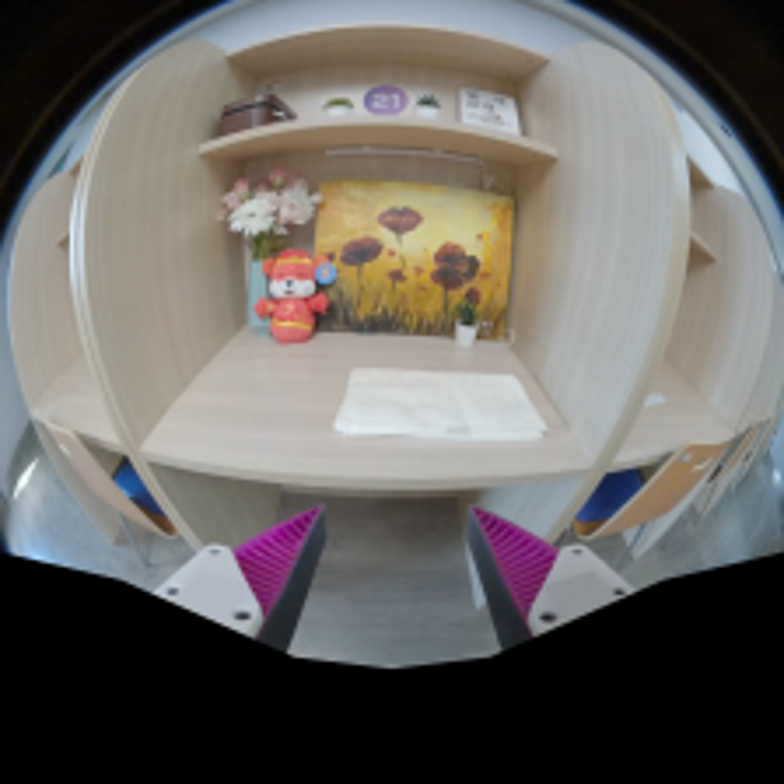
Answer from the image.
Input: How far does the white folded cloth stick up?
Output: 1.6 centimeters
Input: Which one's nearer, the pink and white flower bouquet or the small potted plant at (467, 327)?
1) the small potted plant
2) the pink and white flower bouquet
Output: 2
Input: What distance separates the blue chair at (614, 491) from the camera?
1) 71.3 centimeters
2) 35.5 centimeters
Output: 1
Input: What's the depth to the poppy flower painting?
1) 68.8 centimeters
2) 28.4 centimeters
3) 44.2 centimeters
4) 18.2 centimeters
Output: 1
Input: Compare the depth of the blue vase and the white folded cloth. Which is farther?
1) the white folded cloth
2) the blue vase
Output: 2
